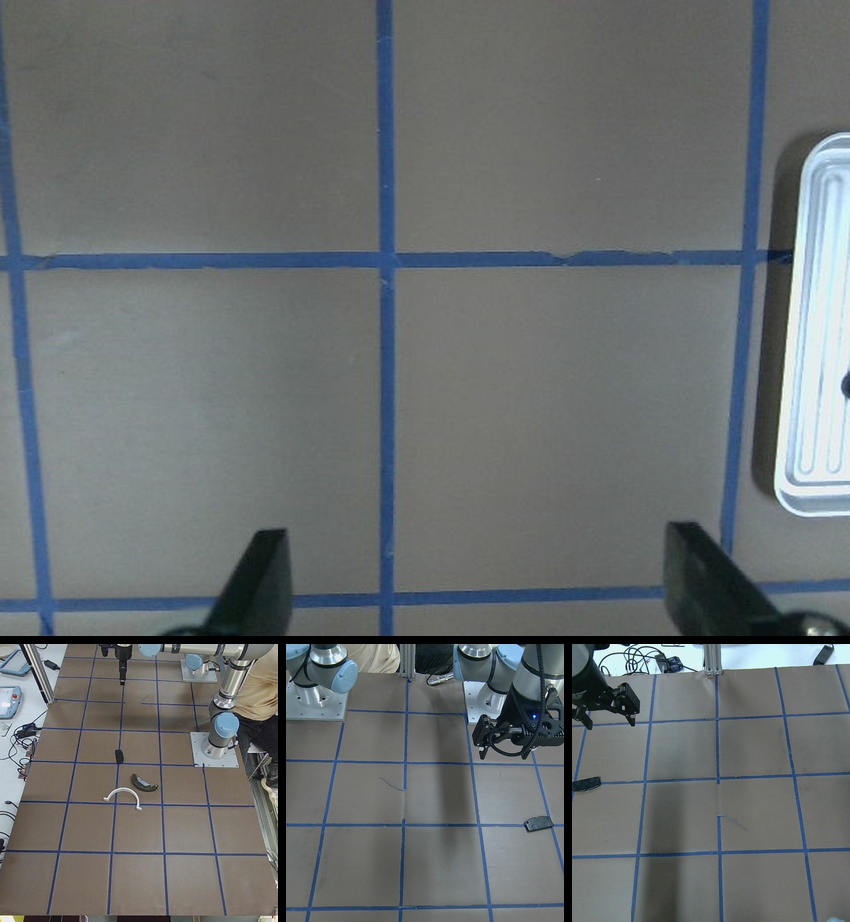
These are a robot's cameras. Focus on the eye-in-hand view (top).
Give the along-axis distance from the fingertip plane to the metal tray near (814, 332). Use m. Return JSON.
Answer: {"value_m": 0.264}
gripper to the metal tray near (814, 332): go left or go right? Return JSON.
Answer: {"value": "right"}
